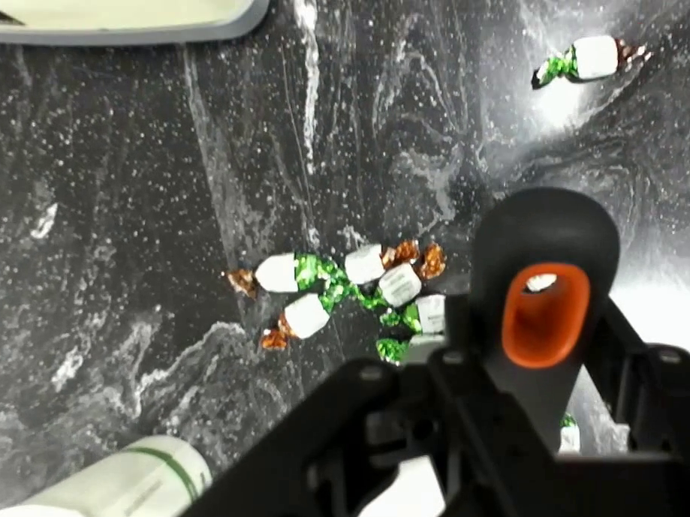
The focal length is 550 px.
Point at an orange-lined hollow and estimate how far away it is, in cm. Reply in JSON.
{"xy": [543, 320], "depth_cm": 15.3}
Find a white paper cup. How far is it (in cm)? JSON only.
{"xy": [119, 500], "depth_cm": 26.1}
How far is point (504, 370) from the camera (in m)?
0.158
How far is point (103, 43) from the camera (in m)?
0.305
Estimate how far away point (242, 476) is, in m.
0.089
